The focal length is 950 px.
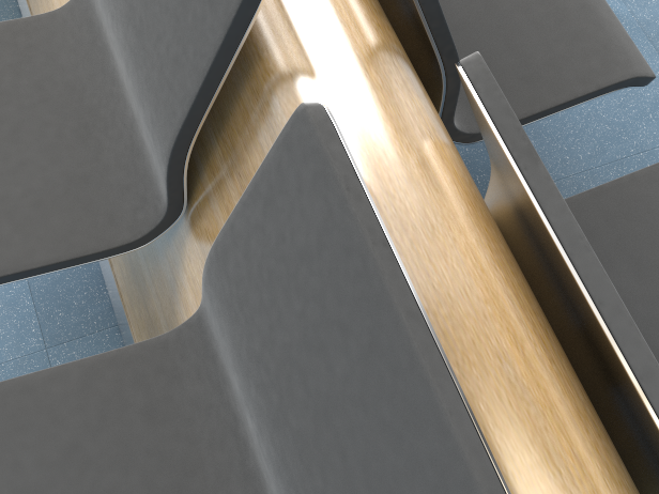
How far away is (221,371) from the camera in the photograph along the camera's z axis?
1.33 metres

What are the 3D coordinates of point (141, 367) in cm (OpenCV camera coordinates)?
(-27, 18, 138)

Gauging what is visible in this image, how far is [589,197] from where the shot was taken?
155cm

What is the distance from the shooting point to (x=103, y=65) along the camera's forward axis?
1.57 meters

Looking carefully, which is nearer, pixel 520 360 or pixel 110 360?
pixel 520 360

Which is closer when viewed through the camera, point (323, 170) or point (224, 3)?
point (323, 170)

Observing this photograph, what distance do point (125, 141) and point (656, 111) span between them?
47.8 inches

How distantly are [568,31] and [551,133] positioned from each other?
0.42 metres

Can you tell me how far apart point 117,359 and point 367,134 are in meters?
0.54

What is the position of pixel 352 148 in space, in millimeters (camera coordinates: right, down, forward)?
(27, -115, 1100)

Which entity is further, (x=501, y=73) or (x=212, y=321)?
(x=501, y=73)

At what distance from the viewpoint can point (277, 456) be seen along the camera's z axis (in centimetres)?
113

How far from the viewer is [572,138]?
2.07 metres

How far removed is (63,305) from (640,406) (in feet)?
3.96

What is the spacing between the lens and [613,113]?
2.10 m

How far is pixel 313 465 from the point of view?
1055 mm

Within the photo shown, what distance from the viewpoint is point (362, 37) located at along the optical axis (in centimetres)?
117

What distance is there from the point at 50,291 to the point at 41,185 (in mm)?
397

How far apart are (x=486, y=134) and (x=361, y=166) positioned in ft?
0.52

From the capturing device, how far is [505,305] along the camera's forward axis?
1.03 metres

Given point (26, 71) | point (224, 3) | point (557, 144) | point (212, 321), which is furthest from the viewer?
point (557, 144)

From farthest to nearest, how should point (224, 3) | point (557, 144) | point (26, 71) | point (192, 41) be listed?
1. point (557, 144)
2. point (26, 71)
3. point (192, 41)
4. point (224, 3)

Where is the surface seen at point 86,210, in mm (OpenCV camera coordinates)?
(-385, -58, 1488)
